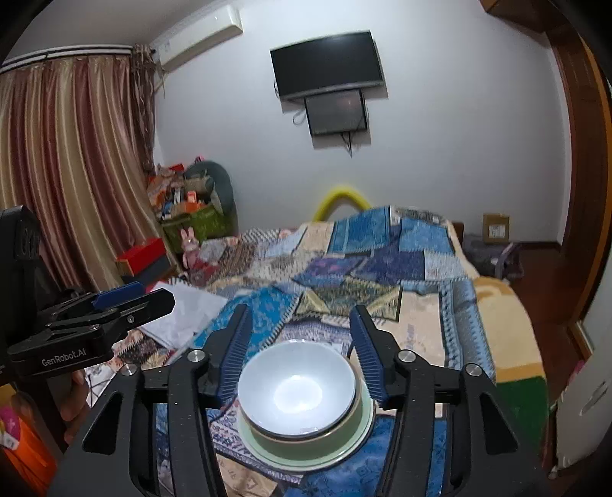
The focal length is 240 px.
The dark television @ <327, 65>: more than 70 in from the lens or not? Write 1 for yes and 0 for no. 0
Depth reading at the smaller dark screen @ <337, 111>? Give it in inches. About 54 in.
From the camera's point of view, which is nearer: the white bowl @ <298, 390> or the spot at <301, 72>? The white bowl @ <298, 390>.
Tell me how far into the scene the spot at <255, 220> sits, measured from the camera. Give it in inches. About 79 in.
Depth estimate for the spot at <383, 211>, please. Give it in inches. About 36 in.
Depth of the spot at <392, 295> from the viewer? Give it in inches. About 19 in.
